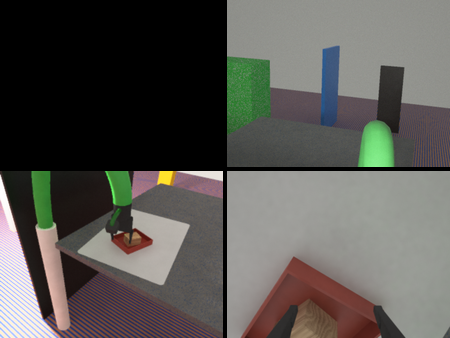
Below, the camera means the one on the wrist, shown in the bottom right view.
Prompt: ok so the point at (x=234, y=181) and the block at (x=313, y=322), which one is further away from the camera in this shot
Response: The block at (x=313, y=322).

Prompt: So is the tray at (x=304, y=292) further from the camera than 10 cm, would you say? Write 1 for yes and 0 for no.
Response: 1

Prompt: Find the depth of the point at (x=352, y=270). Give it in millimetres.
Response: 170 mm.

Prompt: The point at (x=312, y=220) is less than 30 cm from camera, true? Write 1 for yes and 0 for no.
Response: 1

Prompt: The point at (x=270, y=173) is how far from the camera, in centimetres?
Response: 13.1 cm.

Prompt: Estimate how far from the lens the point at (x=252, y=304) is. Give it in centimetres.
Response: 19.1 cm.

